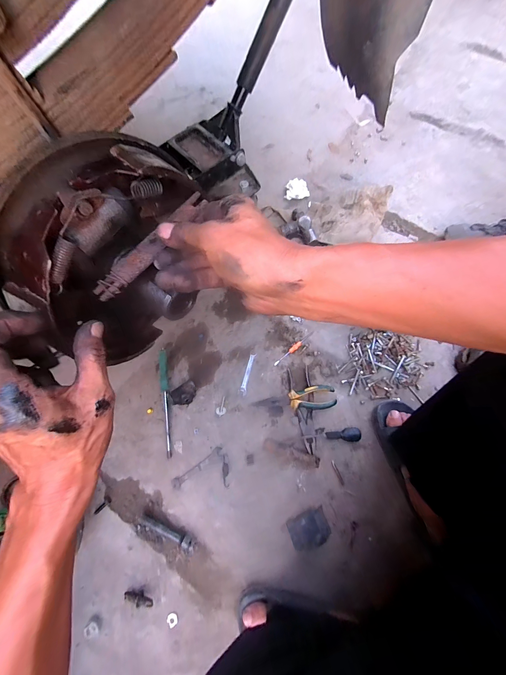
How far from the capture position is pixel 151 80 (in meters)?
0.296

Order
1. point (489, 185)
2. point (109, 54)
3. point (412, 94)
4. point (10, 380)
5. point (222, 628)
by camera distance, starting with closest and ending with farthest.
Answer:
point (10, 380) → point (109, 54) → point (222, 628) → point (489, 185) → point (412, 94)

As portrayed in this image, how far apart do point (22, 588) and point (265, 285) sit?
0.895ft

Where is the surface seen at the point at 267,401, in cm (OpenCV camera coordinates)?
(3.6, 15.6, 66.1)

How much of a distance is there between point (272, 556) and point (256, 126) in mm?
1231

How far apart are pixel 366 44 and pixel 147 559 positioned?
933 mm

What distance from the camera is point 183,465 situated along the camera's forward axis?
0.615 meters

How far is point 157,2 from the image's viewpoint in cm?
26.4

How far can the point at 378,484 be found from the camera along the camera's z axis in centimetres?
60.0

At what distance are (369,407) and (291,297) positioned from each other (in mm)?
547

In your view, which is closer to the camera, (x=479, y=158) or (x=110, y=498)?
(x=110, y=498)

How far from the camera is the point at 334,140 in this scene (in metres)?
0.947

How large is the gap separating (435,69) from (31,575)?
168.7 centimetres

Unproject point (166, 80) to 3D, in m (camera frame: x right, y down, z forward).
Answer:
(-0.319, -0.943, 0.994)

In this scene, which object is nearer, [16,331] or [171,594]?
[16,331]

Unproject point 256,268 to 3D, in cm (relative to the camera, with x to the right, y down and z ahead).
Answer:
(0.3, -5.0, 19.6)

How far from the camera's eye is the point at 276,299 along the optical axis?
0.213m

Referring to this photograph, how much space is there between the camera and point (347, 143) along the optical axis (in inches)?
37.01

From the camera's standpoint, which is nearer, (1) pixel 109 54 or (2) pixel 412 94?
(1) pixel 109 54

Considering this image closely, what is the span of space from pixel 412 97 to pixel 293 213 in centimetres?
70.5

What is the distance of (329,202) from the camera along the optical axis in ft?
2.725

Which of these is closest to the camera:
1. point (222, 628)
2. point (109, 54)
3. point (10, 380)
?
point (10, 380)

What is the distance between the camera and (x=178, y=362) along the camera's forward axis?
697 millimetres
